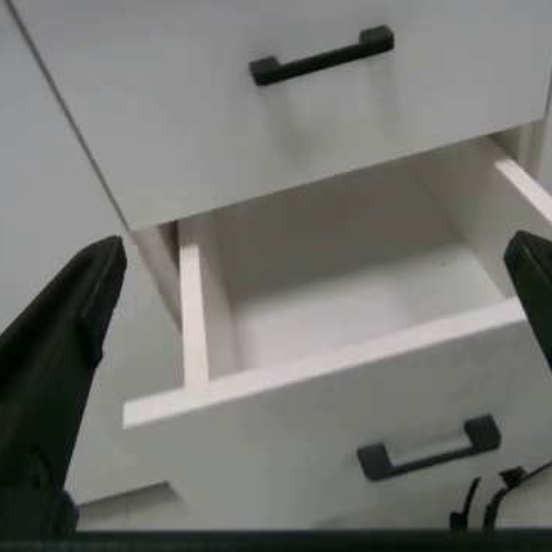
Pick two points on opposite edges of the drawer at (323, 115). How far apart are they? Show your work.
Physical span ≈ 38.7 cm
Edges: (72, 115), (543, 115)
Span in pixels = 543 - 72 = 471 px
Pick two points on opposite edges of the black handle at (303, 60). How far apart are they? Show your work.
Physical span ≈ 10.3 cm
Edges: (251, 75), (393, 36)
Span in pixels = sqrt((393 - 251)^2 + (75 - 36)^2) = 147 px
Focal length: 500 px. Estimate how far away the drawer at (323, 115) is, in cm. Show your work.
Distance = focal length * physical span / span in pixels = 500 * 38.7 / 471 = 41.1 cm
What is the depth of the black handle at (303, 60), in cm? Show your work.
Distance = focal length * physical span / span in pixels = 500 * 10.3 / 147 = 35.0 cm
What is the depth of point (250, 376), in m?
0.313
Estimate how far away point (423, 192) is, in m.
0.665
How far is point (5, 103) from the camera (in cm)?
34.8
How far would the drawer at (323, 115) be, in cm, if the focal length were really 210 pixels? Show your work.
Distance = focal length * physical span / span in pixels = 210 * 38.7 / 471 = 17.3 cm
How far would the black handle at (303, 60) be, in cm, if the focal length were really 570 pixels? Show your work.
Distance = focal length * physical span / span in pixels = 570 * 10.3 / 147 = 39.9 cm
